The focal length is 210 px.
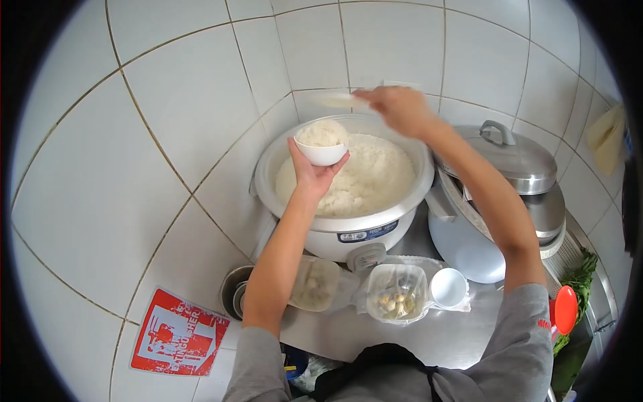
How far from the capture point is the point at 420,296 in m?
0.45

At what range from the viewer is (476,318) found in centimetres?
39.5

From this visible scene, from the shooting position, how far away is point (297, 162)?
355 millimetres

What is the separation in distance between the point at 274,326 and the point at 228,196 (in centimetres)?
34.9

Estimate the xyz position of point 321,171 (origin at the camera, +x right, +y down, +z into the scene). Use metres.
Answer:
(-0.007, -0.067, 0.399)

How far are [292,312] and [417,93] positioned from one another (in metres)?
0.62

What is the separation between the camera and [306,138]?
352mm

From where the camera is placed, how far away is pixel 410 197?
386 millimetres

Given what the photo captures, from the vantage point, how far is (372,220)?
37.7 centimetres

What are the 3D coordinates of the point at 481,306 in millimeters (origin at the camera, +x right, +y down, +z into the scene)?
(451, 290, 411)

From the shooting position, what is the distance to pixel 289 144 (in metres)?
0.37

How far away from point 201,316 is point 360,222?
45.9cm

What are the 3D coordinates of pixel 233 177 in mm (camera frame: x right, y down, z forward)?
(-237, -74, 493)

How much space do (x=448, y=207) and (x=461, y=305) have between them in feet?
1.00

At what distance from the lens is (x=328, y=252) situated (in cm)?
53.5

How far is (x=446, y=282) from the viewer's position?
464 millimetres
